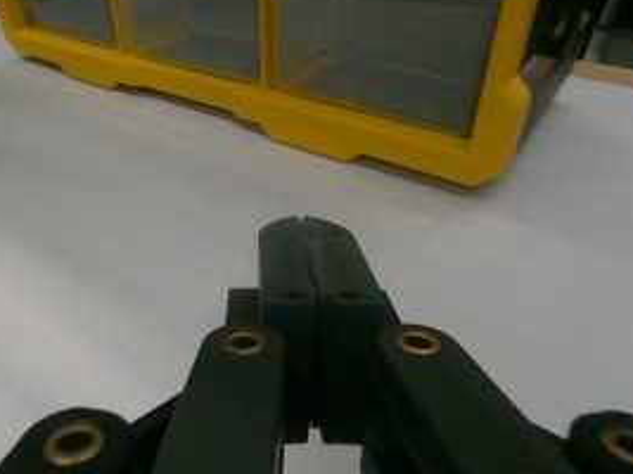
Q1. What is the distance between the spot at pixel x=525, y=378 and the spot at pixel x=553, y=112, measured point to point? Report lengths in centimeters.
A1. The real-world distance between the spot at pixel x=525, y=378 and the spot at pixel x=553, y=112 is approximately 21.8cm.

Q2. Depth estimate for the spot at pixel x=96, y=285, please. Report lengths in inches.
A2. The range from the camera to the spot at pixel x=96, y=285 is 7.9in.

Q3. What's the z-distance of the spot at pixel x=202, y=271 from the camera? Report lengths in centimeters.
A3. The range from the camera to the spot at pixel x=202, y=271 is 21.1cm.

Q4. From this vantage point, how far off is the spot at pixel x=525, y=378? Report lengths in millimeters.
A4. Along the camera's viewing axis, the spot at pixel x=525, y=378 is 175mm out.

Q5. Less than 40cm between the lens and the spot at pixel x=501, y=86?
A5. Yes

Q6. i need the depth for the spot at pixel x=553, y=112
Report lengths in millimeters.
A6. In this image, the depth of the spot at pixel x=553, y=112 is roughly 337mm.

